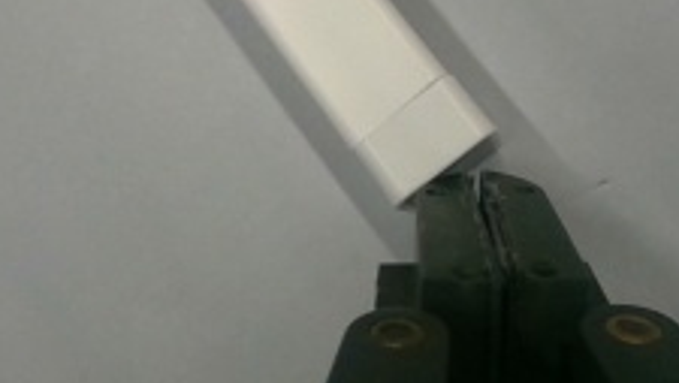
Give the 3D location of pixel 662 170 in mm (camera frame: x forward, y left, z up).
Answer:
(104, -54, 4)

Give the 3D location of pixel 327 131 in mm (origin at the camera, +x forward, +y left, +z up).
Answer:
(124, 2, 11)

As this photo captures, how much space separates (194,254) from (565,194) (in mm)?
70

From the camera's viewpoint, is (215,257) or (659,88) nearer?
(659,88)

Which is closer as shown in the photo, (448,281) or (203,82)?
(448,281)

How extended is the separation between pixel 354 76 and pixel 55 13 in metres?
0.072

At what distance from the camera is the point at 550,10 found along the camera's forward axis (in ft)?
0.369

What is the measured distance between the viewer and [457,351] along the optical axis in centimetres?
7.6

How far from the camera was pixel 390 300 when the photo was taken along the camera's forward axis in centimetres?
8.3

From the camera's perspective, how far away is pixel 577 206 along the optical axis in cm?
10.8

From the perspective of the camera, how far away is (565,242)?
0.258ft

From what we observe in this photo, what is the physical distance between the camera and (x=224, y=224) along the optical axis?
12.8 cm

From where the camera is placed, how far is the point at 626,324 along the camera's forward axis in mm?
69

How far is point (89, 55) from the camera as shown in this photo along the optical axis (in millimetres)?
142

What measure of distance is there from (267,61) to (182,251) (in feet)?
0.132

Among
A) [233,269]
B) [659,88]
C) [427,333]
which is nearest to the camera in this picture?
[427,333]

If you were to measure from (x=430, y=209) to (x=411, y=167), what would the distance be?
0.014 meters

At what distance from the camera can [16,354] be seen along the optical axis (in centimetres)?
14.1

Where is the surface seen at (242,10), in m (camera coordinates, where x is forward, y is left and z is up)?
(0.132, 0.019, 0.036)

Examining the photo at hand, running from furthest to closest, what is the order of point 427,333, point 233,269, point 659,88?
point 233,269
point 659,88
point 427,333

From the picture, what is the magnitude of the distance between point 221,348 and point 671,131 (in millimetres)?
90

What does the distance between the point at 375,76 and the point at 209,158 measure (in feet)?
0.126

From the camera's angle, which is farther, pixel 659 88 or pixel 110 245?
pixel 110 245
